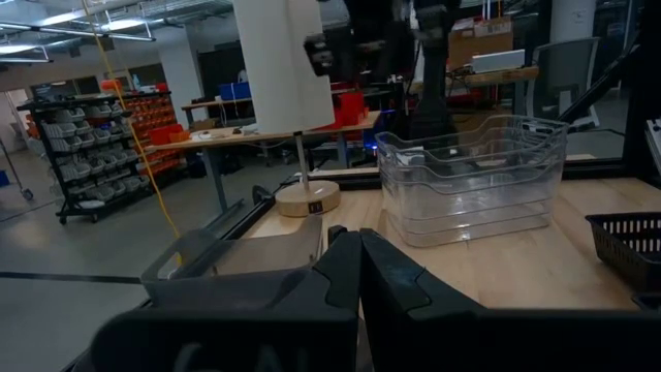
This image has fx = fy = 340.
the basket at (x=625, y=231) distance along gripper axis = 25.7 cm.
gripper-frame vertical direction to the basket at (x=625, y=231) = Down.
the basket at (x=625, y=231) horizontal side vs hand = Right.
